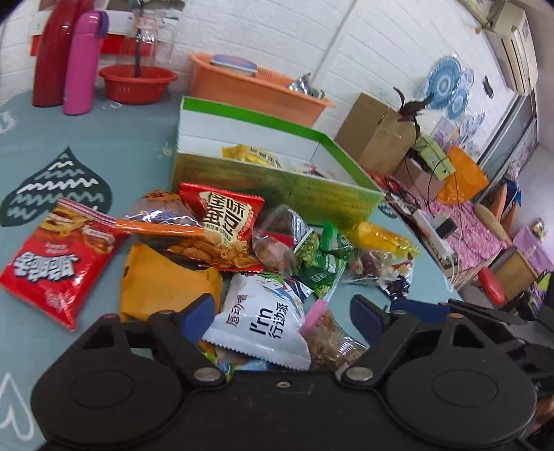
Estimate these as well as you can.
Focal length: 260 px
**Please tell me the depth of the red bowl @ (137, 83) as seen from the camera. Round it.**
I'd say 37 centimetres.

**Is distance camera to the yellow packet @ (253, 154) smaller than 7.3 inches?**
nope

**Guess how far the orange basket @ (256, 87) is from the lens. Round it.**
Looks like 41 centimetres.

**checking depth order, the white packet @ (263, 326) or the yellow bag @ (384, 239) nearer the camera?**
The white packet, it seems.

